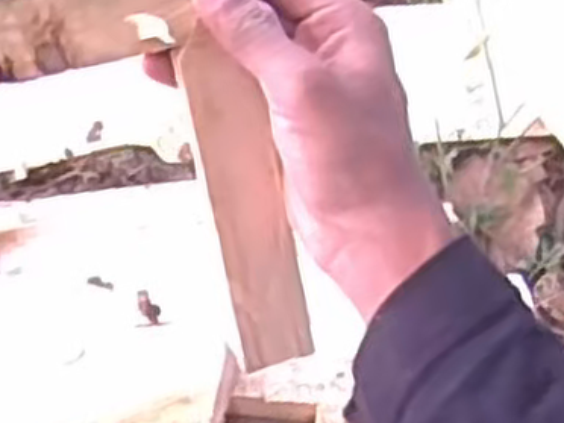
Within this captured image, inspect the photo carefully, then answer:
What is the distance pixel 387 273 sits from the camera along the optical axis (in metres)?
0.39

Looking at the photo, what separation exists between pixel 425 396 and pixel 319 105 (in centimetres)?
11.2

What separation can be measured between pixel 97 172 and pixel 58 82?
3.06 inches

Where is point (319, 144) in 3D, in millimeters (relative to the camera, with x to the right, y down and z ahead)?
(13, -24, 382)

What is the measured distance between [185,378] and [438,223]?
0.768ft

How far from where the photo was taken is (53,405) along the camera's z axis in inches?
22.56

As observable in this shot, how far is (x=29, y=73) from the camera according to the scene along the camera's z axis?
0.39 m

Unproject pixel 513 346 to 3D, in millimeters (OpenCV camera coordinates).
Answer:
(79, 46, 374)

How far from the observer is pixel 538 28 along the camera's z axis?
2.567ft

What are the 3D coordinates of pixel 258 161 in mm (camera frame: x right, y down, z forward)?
(-10, -20, 428)

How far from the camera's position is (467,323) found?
0.38 metres

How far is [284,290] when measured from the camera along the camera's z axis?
0.45 m

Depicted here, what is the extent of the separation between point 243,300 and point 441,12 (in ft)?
1.17

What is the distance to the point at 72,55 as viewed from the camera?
39.7cm

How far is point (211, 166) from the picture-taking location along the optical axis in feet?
1.40

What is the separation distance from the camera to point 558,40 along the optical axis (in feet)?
2.54

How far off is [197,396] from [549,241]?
0.28m
